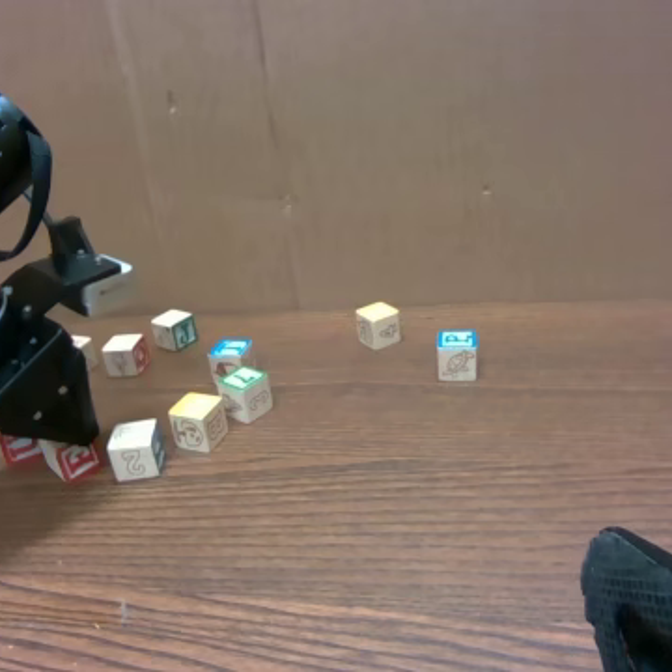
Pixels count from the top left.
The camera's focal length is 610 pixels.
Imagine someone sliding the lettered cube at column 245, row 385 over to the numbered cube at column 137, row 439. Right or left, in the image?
Left.
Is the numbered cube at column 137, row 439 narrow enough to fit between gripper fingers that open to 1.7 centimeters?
No.
